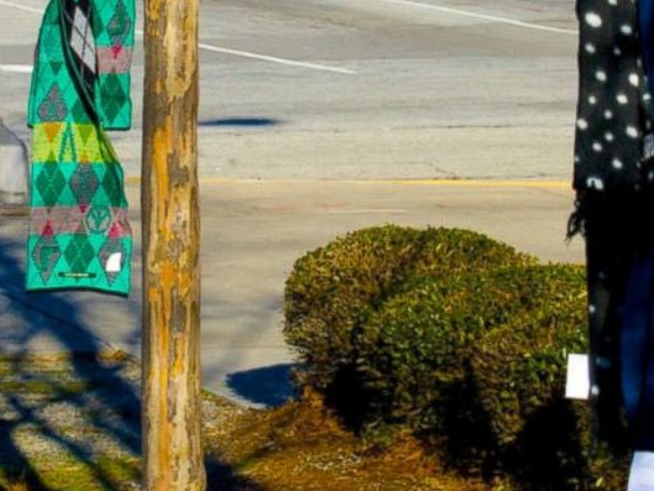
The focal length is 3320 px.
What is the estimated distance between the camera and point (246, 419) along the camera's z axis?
12.3 meters

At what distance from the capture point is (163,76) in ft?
24.1

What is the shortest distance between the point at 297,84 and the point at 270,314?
1481 centimetres

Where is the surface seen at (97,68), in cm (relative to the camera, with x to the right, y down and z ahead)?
(-59, -45, 850)

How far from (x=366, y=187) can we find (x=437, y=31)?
1554 centimetres

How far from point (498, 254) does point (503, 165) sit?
10750mm

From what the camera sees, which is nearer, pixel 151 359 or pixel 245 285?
pixel 151 359

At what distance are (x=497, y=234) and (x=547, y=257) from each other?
39.8 inches

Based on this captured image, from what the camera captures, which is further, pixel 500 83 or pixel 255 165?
pixel 500 83

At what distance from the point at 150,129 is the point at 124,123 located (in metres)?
1.36

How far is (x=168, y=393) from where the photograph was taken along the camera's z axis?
7.46m

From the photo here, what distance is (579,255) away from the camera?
17.4 metres

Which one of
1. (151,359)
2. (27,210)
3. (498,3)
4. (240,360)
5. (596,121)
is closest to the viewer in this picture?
(596,121)

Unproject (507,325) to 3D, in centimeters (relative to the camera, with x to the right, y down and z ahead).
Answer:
(55, 24, 1010)

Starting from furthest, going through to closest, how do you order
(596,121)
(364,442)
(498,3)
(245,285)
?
(498,3) > (245,285) > (364,442) > (596,121)

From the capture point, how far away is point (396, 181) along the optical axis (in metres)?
22.1

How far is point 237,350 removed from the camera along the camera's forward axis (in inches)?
564

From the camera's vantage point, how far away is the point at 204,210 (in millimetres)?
20256

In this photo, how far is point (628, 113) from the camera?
6.08 m

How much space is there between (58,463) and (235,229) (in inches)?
304

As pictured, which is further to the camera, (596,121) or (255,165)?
(255,165)

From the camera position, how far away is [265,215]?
65.1ft

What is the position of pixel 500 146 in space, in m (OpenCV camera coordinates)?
(1.27, -0.73, 24.42)
